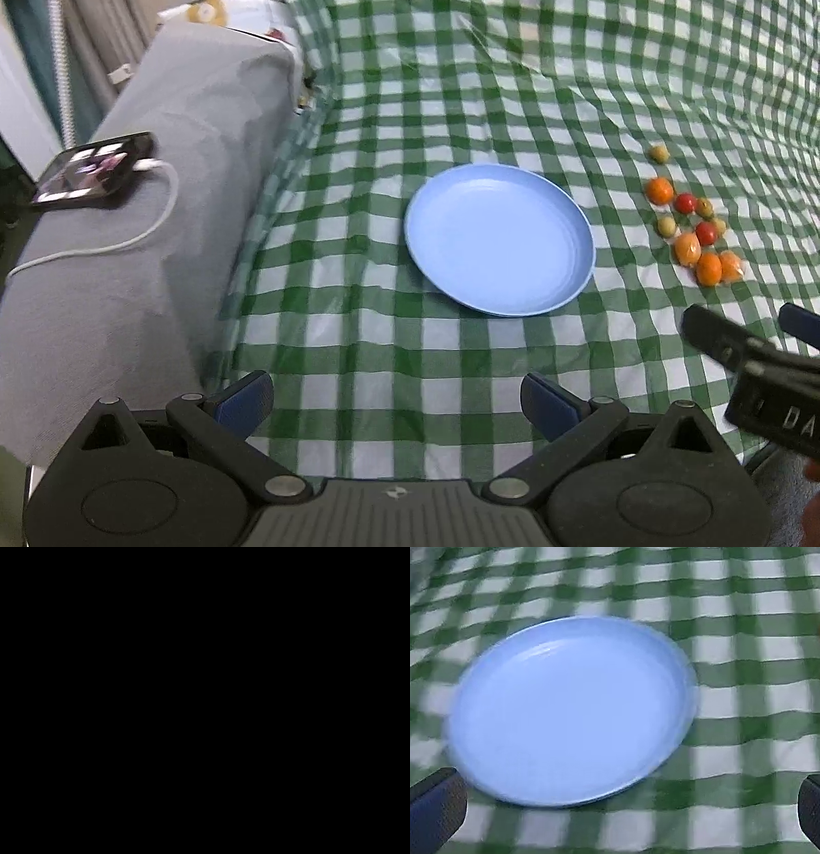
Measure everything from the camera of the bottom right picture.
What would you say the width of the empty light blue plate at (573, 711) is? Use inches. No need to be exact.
8 in.
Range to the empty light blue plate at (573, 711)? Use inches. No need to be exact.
16 in.
